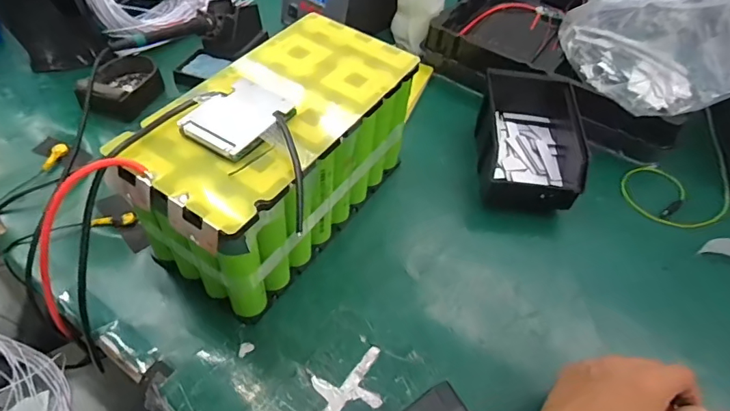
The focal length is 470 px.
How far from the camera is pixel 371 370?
1.359 ft

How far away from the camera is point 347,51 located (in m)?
0.477

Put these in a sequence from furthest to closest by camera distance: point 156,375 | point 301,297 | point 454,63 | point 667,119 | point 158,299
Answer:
point 454,63
point 667,119
point 158,299
point 301,297
point 156,375

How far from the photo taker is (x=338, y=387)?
403 millimetres

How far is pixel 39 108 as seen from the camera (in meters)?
0.619

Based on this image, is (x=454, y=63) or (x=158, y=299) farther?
(x=454, y=63)

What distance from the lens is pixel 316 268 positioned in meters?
0.477

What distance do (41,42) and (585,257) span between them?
77.2 centimetres

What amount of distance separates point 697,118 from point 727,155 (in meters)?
0.076

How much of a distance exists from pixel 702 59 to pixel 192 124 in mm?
598

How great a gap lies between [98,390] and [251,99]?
1.297ft

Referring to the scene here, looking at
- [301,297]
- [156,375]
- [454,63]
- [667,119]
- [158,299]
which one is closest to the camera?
[156,375]

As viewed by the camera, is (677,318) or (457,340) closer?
(457,340)

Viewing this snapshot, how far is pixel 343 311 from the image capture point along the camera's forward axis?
0.448m

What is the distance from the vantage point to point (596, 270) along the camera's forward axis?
0.512 m

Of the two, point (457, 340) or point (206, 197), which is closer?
point (206, 197)

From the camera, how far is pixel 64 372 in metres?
0.530

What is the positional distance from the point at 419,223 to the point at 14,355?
0.488m

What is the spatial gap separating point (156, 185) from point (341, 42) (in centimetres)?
24.1

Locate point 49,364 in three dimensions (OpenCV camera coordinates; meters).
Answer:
(-0.363, 0.183, 0.529)

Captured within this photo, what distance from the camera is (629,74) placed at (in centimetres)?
59.2

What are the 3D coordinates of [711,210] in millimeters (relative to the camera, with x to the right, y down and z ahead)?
(398, 7, 549)

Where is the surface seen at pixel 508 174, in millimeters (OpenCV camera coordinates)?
(167, -36, 554)
